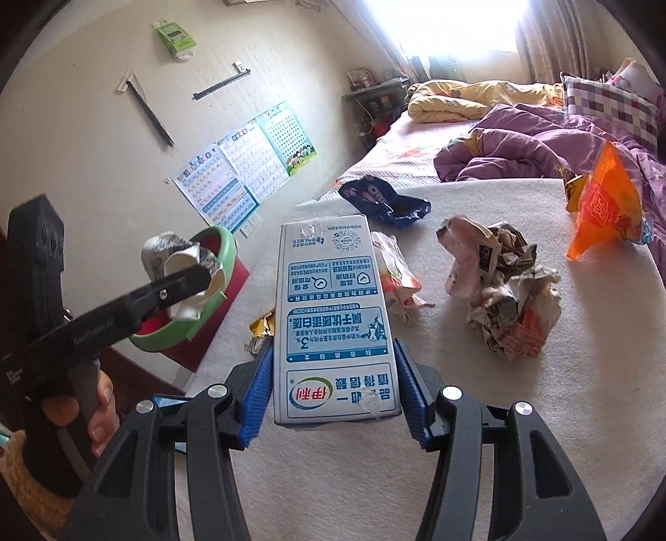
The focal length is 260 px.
relative depth pixel column 524, row 160 wrt the milk carton at pixel column 334, row 316:
395mm
relative depth pixel column 538, row 245 wrt the table at pixel column 513, row 385:
56mm
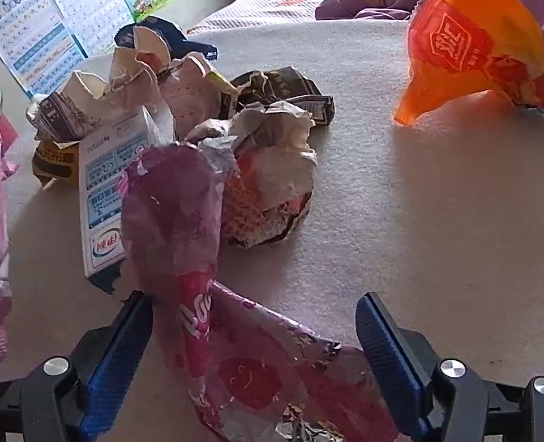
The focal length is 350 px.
relative depth pixel column 356, row 96 wrt pixel column 231, row 94:
40mm
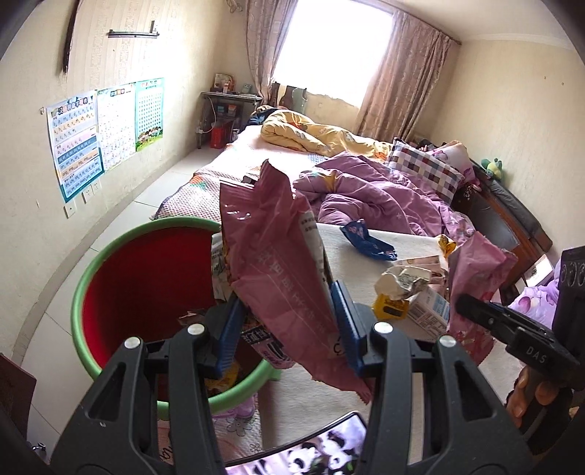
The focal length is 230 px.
relative depth pixel column 337, row 39 wrt the red bin at pixel column 146, row 292:
1640mm
